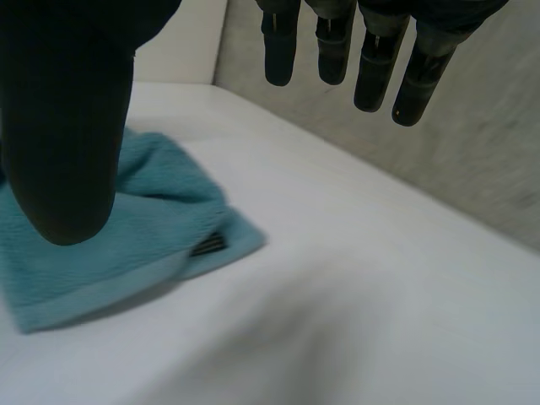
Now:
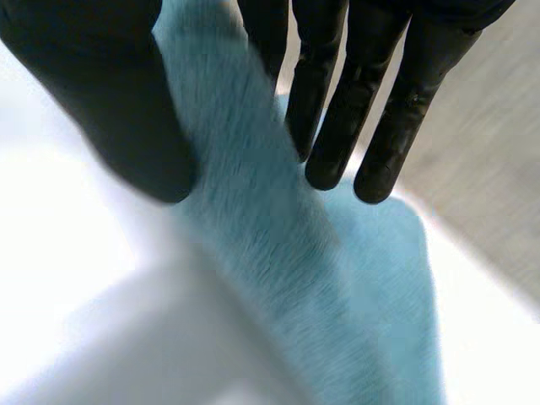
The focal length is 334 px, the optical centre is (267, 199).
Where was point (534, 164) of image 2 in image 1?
out of view
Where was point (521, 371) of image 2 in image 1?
out of view
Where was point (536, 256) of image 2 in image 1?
out of view
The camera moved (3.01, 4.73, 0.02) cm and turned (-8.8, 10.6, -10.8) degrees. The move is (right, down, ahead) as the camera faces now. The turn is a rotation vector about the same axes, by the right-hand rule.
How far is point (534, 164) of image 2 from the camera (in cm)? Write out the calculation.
Match in image 1: out of view, so can't triangulate
Depth by eye ≈ 51.6 cm
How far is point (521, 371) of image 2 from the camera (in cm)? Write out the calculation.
Match in image 1: out of view, so can't triangulate
Depth by eye ≈ 46.0 cm
